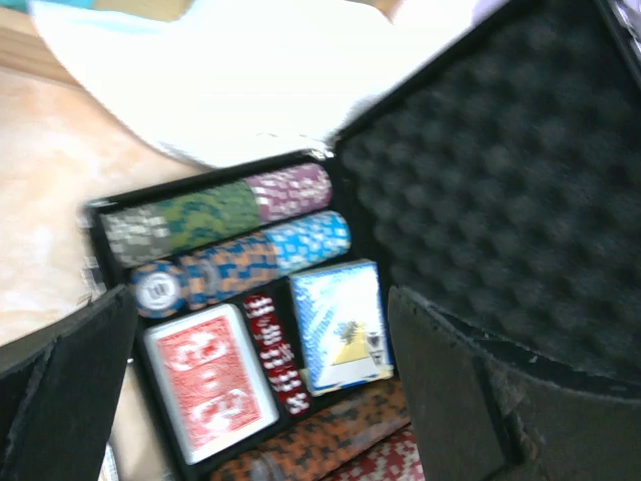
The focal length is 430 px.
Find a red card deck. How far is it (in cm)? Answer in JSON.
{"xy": [216, 396], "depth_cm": 30.0}
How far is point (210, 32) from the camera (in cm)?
33.6
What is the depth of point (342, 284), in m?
0.341
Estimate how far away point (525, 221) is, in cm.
26.8
